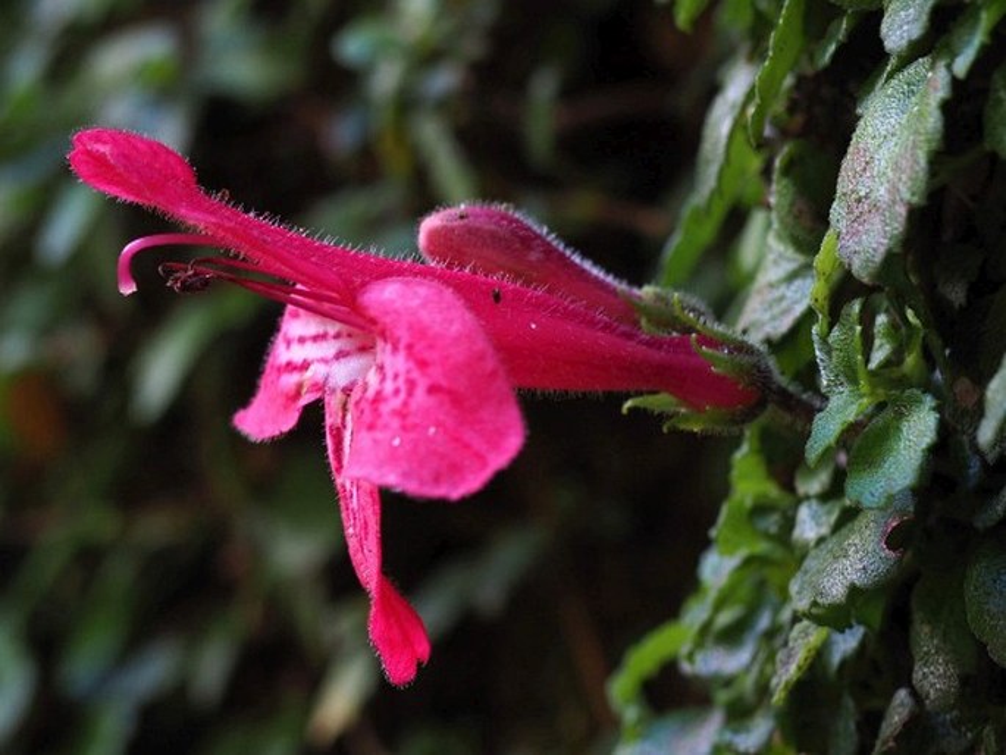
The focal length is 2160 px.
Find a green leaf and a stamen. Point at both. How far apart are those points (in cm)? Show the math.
Green leaf: at (887, 166), depth ≈ 15.4 cm
Stamen: at (257, 285), depth ≈ 17.8 cm
Offset in the image plane ≈ 4.8 cm
Depth offset = 17.8 - 15.4 = 2.4 cm
Straight-line distance = √(offset in the image plane² + depth offset²) = √(4.8² + 2.4²) = 5.4 cm
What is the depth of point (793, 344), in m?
0.185
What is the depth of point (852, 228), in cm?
15.5
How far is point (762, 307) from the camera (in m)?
0.184
